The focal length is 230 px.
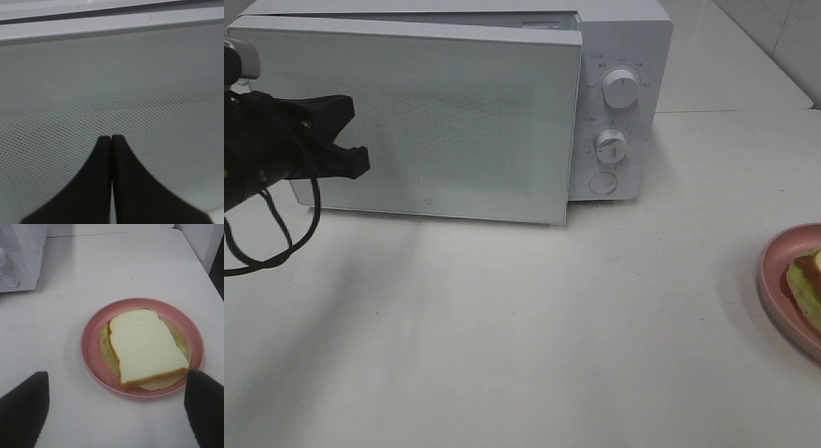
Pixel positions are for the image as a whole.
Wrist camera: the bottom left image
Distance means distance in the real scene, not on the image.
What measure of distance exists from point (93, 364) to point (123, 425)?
0.11 metres

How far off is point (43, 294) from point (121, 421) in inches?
12.89

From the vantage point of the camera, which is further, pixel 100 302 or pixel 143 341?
pixel 100 302

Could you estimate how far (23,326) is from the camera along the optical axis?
46.9 centimetres

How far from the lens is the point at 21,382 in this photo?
0.40 metres

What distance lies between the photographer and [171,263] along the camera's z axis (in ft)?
1.92

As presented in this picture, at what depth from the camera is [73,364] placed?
412mm

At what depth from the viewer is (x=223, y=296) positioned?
1.39 meters

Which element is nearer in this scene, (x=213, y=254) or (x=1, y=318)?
(x=1, y=318)

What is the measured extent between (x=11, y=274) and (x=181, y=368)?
1.224 feet

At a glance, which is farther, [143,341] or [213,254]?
[213,254]

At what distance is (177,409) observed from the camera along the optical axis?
35.7 centimetres

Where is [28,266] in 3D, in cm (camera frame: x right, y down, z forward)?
(-16.7, -14.0, 46.7)

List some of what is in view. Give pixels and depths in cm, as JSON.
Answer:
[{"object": "round pink plate", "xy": [94, 355], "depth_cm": 41.2}, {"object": "sandwich", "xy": [147, 345], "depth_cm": 37.3}]

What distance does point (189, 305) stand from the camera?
491 millimetres

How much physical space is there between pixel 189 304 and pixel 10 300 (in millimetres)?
390

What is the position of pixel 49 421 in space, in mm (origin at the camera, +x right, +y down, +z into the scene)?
(-92, 127, 354)

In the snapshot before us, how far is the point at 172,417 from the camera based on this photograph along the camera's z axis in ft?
1.15
